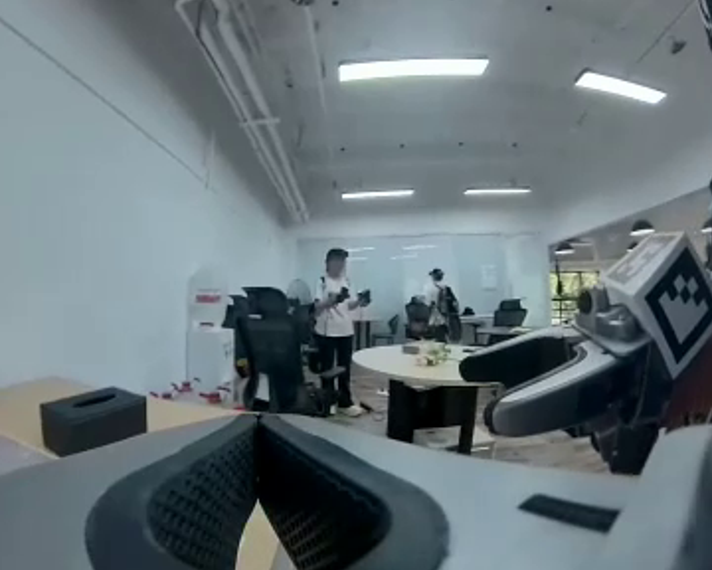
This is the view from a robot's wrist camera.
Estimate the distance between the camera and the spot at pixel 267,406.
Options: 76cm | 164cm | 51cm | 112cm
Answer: 164cm
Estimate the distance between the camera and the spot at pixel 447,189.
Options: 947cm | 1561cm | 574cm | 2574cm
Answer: 574cm
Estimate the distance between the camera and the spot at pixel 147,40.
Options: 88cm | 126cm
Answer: 126cm
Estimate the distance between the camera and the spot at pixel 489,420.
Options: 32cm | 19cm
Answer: 19cm
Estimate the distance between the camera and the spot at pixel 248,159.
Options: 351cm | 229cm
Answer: 351cm
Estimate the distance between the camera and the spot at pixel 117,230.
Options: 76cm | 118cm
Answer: 118cm
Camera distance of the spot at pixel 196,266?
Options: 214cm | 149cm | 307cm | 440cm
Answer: 214cm
